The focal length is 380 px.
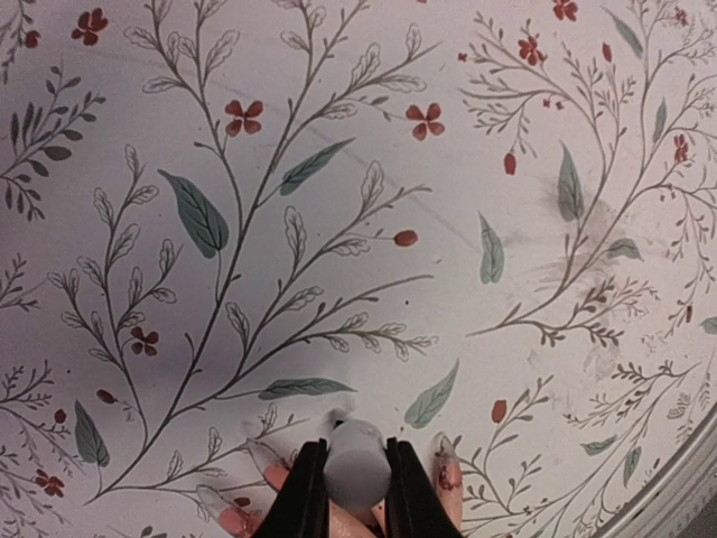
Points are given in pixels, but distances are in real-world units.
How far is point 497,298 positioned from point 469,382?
0.035 meters

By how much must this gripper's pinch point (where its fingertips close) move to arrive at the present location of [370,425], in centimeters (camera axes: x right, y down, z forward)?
(0.5, 1.0, 4.4)

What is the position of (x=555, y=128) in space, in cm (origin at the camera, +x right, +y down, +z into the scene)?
(8.0, -5.4, 13.2)

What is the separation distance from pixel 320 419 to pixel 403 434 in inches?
1.33

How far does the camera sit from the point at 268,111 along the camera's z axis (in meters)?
0.118

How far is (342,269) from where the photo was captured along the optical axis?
0.129 m

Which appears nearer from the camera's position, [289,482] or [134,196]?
[289,482]

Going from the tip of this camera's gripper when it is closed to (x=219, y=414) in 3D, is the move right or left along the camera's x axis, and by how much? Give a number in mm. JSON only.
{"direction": "left", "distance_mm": 52}

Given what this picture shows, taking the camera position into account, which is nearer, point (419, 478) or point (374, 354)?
point (419, 478)

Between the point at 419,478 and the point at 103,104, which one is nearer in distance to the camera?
the point at 419,478

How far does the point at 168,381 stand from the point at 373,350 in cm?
7.8

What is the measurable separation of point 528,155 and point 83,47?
0.581 feet

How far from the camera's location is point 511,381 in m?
0.144

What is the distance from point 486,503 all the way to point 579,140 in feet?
0.562

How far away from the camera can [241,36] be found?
4.45 inches

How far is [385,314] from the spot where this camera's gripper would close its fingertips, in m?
0.053

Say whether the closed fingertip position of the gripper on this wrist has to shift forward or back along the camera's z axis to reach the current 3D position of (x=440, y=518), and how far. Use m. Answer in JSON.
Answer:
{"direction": "back", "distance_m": 0.037}

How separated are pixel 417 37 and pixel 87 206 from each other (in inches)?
5.27

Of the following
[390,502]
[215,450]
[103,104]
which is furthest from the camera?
[215,450]

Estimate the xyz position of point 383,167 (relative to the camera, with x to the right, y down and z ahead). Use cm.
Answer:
(1.0, -3.2, 12.6)

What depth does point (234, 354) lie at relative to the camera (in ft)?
0.420

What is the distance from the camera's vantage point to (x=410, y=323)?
0.442ft

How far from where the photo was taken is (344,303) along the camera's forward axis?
0.131m

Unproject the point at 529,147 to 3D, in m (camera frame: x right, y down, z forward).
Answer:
(0.067, -0.044, 0.131)

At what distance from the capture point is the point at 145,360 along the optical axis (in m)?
0.124

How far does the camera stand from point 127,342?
0.122m

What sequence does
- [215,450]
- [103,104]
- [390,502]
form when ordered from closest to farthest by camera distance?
[390,502]
[103,104]
[215,450]
